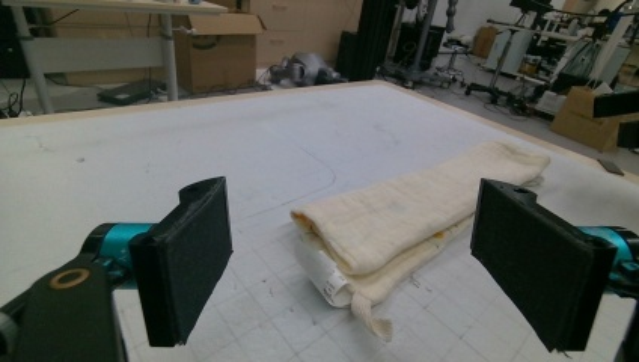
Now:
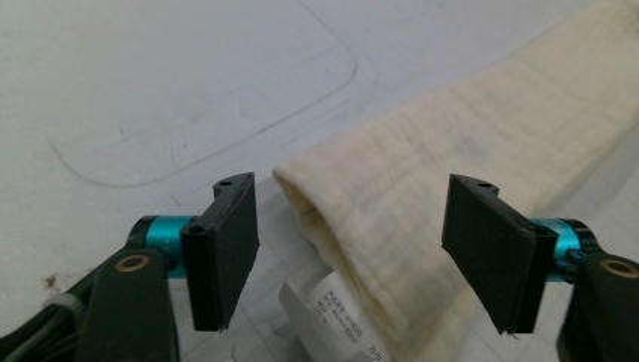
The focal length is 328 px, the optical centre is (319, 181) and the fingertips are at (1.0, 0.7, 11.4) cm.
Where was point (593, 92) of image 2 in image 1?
[469, 181]
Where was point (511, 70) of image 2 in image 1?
[423, 173]
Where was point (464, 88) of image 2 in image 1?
[394, 181]
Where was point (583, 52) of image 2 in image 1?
[470, 165]
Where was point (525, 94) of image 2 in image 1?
[428, 183]
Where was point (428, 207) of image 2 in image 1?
[372, 230]
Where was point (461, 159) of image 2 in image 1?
[390, 210]
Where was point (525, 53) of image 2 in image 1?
[433, 166]
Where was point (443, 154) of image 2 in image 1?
[380, 208]
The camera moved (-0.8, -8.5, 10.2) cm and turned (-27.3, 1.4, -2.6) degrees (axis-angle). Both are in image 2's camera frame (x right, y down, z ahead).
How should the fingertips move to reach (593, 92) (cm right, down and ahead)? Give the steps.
In image 1: (469, 181)
Lens distortion: small
Without the rotation = (469, 181) rotated by (27.3, -1.4, 2.6) degrees = (480, 21)
Parallax in x = 480 - 593 = -113 px
Pixels from centre = 480 - 319 = 161 px
Depth = (focal length * move right - pixels from centre * move ahead) / parallax = (328 * (-0.8) - 161 * 10.2) / (-113) = (-262.4 - 1642.2) / (-113) = -1904.6 / (-113) = 16.9 cm
Right of the camera: about 14.3 cm
Down from the camera: about -4.6 cm
Offset = (right, down, depth) - fingertips = (14.3, -4.6, 16.9) - (1.0, 0.7, 11.4) = (13.3, -5.3, 5.5) cm
Is that point where the fingertips would close? no
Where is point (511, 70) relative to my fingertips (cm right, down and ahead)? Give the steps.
In image 1: (423, 173)
Lens distortion: small
Without the rotation = (423, 173) rotated by (27.3, -1.4, 2.6) degrees = (432, 8)
Parallax in x = 432 - 511 = -79 px
Pixels from centre = 432 - 319 = 113 px
Depth = (focal length * move right - pixels from centre * move ahead) / parallax = (328 * (-0.8) - 113 * 10.2) / (-79) = (-262.4 - 1152.6) / (-79) = -1415 / (-79) = 17.9 cm
Right of the camera = (x - centre x) * depth / focal length = (511 - 319) * 17.9 / 328 = 10.5 cm
Down from the camera = (y - centre y) * depth / focal length = (70 - 181) * 17.9 / 328 = -6.1 cm
Offset = (right, down, depth) - fingertips = (10.5, -6.1, 17.9) - (1.0, 0.7, 11.4) = (9.5, -6.8, 6.5) cm
Is that point where the fingertips would close? no
